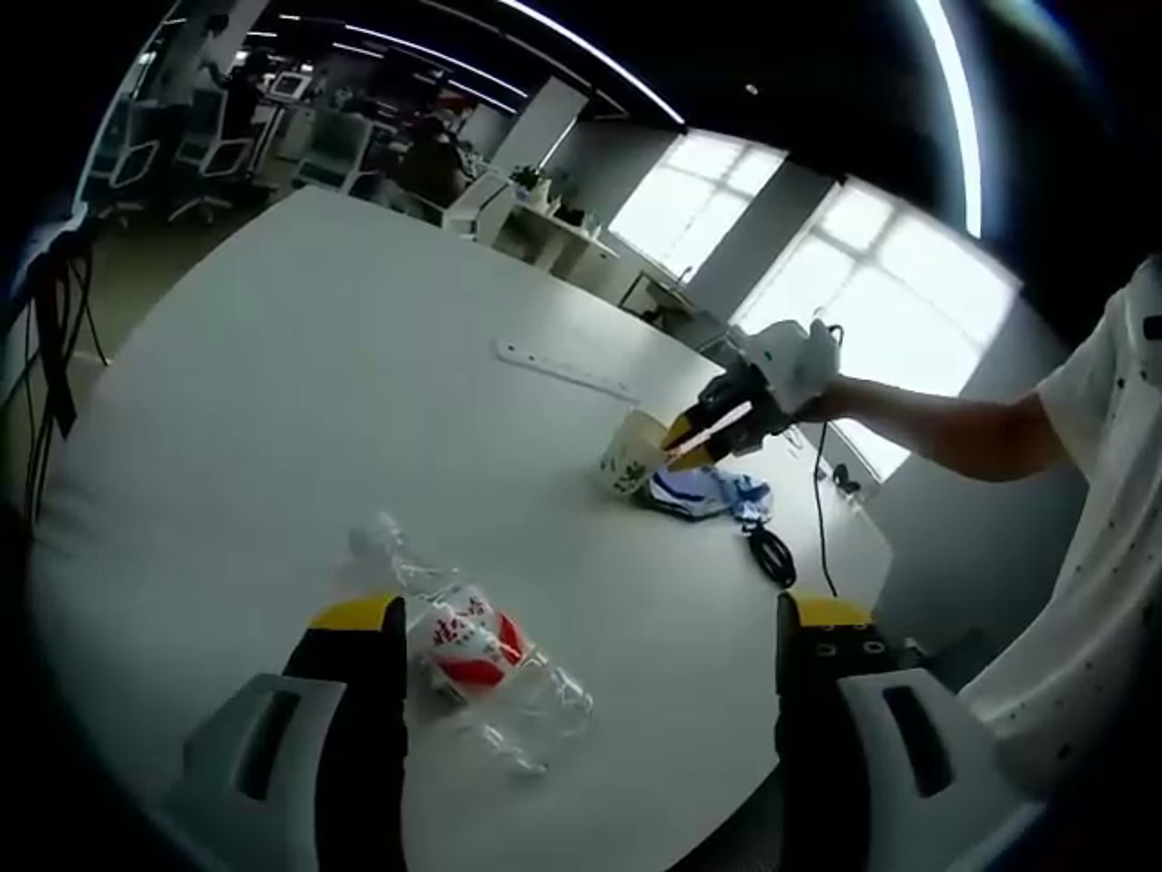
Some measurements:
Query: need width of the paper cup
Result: 57 millimeters.
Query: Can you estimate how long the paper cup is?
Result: 90 millimeters.
